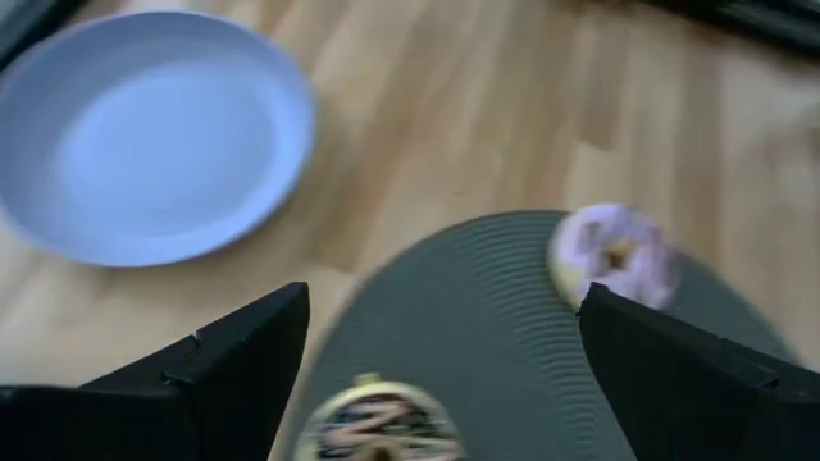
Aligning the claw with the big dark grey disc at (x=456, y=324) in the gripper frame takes 0.7 inches right and 3.7 inches down.
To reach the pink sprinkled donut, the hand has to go right.
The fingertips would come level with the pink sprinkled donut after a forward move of 6.3 inches.
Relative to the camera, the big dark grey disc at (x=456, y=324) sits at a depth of 10.7 inches.
